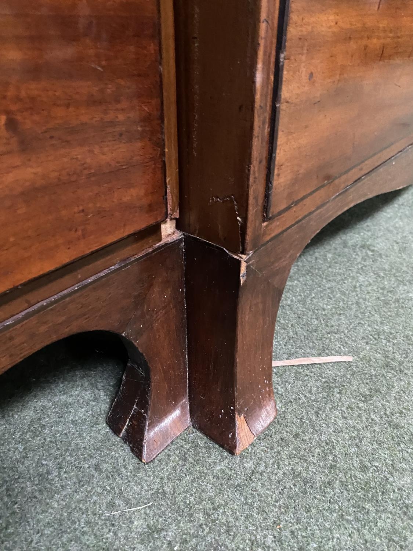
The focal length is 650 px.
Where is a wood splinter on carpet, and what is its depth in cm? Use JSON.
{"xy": [312, 361], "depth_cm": 48.3}
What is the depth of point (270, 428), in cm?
43.2
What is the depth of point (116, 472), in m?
0.403
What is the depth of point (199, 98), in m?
0.322
